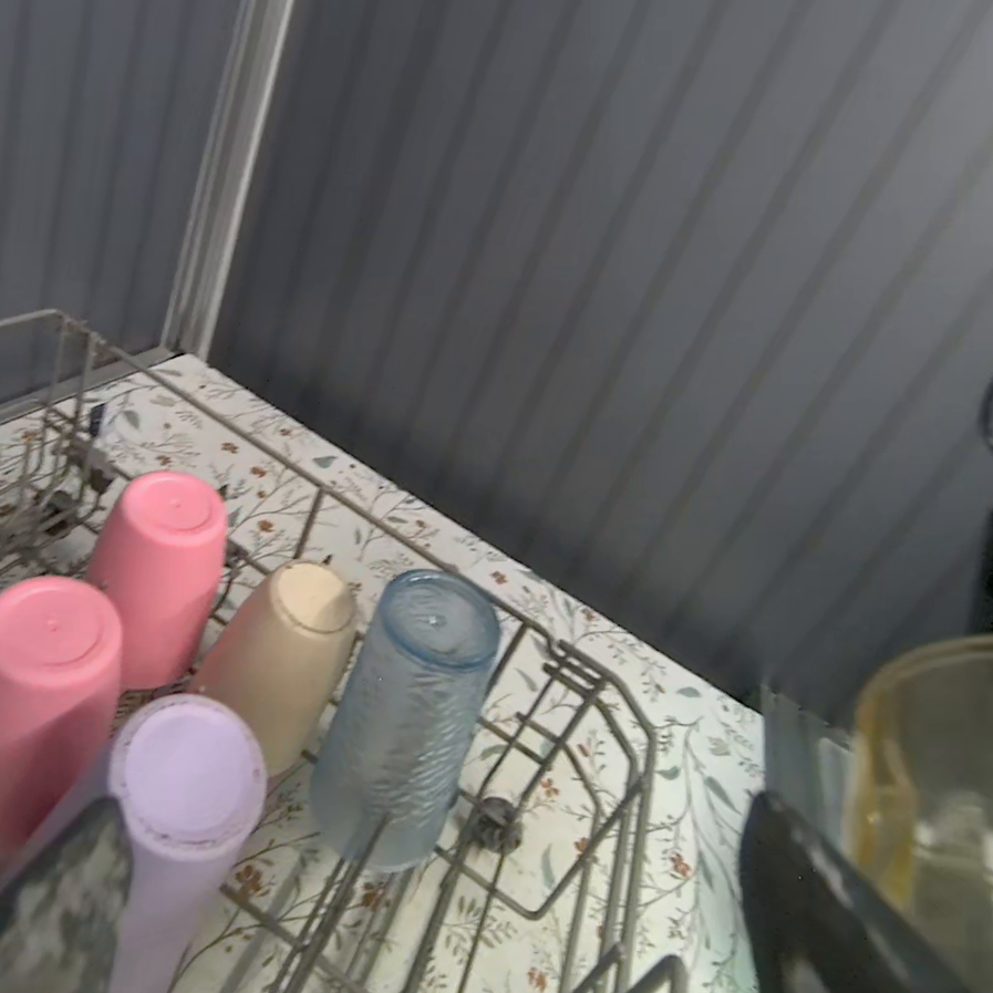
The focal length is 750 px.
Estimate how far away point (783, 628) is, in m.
0.732
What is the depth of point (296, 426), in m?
0.816
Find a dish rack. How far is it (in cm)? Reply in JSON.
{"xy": [355, 961], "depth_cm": 40.5}
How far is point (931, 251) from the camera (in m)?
0.596
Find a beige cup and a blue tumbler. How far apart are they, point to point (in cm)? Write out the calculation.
Beige cup: at (273, 666), depth ≈ 39.0 cm
Blue tumbler: at (392, 758), depth ≈ 38.0 cm
Gap in the image plane ≈ 7.5 cm
Depth gap = 39.0 − 38.0 = 1.0 cm
Distance = √(gap in the image plane² + depth gap²) = √(7.5² + 1.0²) = 7.6 cm
